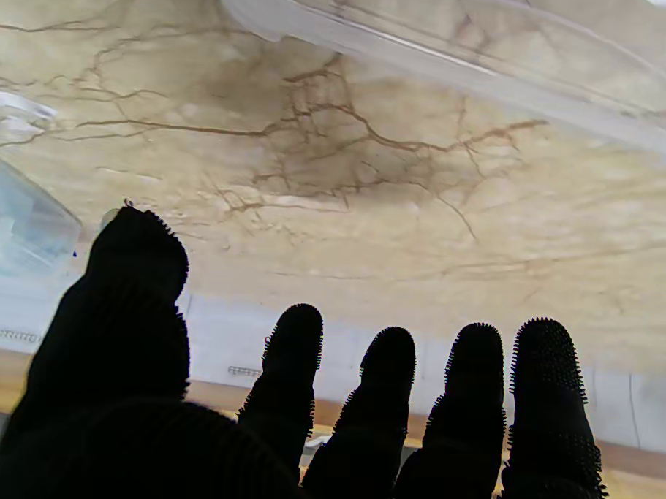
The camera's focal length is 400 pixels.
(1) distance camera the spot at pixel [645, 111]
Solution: about 15.5cm
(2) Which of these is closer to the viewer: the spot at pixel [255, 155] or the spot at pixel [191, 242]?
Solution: the spot at pixel [255, 155]
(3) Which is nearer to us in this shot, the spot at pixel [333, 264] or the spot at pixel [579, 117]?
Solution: the spot at pixel [579, 117]
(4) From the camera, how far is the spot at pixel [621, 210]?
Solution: about 21.4cm
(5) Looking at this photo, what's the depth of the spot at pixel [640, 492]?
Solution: about 48.9cm
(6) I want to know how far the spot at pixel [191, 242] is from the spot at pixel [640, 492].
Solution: about 62.4cm
